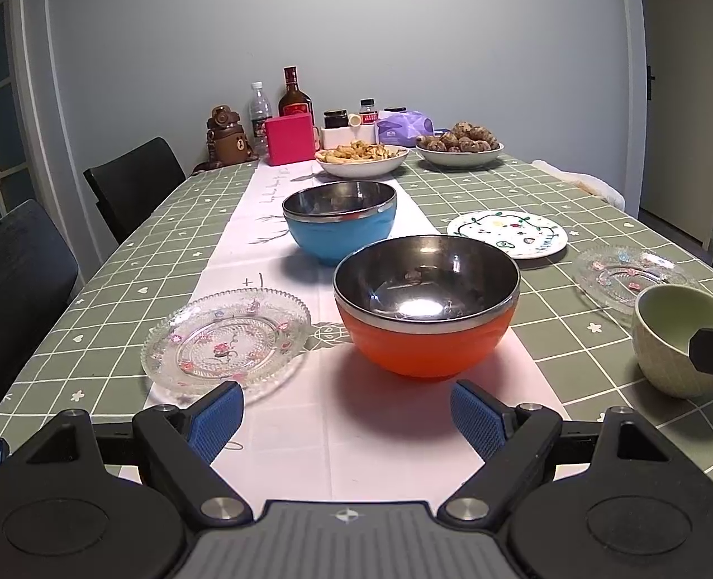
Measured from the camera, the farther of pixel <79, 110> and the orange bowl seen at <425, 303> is pixel <79, 110>.
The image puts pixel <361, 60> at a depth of 1119mm.
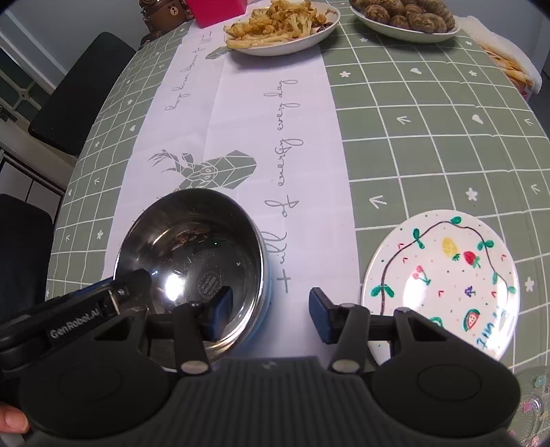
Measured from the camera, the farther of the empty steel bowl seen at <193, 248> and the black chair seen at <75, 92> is the black chair.
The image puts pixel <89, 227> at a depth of 315mm.
